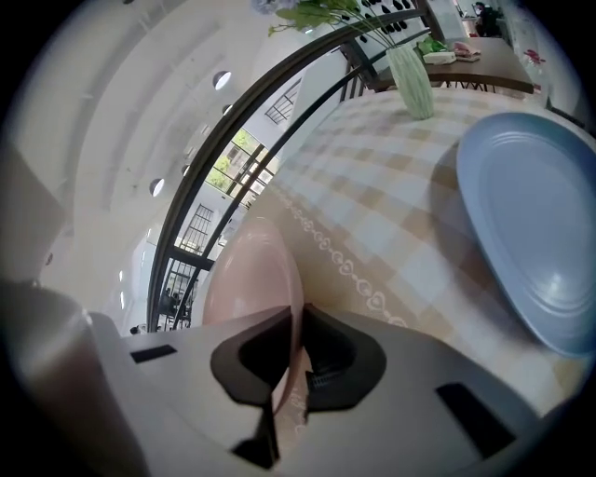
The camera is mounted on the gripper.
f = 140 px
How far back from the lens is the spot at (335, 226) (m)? 0.199 m
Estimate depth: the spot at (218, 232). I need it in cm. 64.6 cm
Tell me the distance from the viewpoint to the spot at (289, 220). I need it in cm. 28.9 cm
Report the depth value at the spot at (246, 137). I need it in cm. 587.8 cm
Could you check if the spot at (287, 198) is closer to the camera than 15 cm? No
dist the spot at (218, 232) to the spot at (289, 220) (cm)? 52.7 cm
